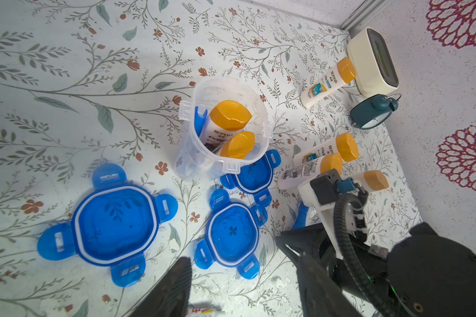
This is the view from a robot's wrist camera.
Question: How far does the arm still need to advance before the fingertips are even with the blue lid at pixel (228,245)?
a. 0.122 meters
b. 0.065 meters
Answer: a

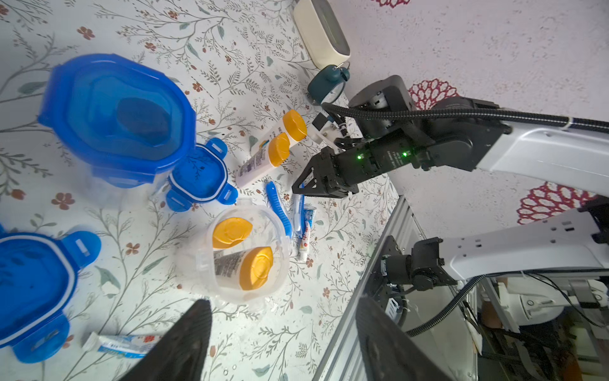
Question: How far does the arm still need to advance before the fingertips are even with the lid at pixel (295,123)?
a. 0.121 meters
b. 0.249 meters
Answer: b

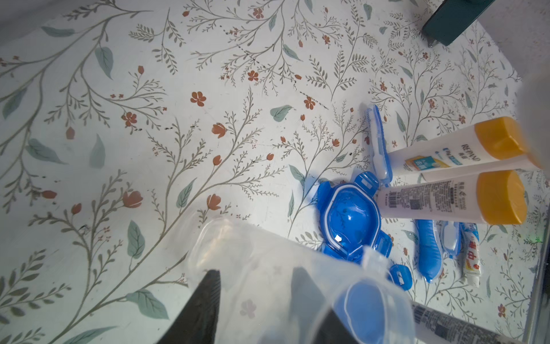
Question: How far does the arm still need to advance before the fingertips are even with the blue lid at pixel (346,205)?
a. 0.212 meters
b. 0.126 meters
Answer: b

